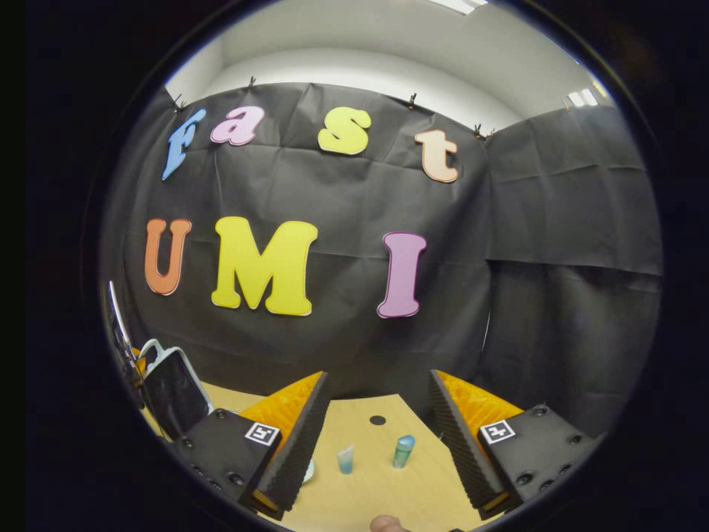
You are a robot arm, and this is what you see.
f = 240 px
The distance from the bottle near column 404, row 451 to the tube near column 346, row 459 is 13.3 centimeters.
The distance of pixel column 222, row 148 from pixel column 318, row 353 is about 88.6 centimeters.
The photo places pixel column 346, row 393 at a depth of 75.8 centimeters.
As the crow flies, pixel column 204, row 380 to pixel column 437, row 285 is 96.0 centimeters.
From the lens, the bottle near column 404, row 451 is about 37.2 centimeters away.
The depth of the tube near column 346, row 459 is 36.3 centimeters.
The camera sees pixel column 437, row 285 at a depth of 84.5 centimeters.
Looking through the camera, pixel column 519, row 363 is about 71.3 centimeters away.
